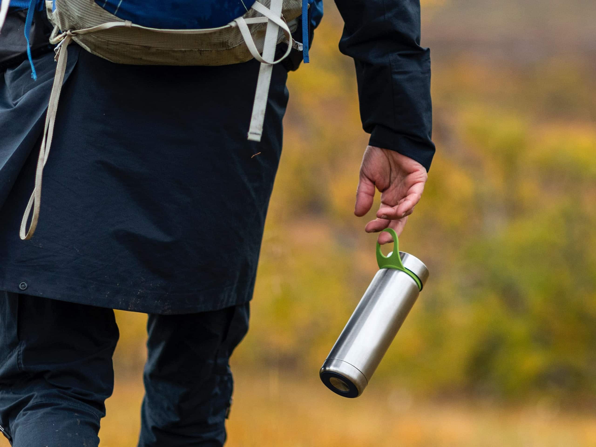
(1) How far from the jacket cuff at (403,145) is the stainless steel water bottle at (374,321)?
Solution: about 0.26 m
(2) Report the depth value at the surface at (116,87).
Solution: about 1.38 m
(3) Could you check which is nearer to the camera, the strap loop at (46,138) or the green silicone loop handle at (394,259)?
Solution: the strap loop
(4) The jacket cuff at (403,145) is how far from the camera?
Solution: about 1.53 m
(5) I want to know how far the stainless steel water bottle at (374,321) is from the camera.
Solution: about 1.51 m
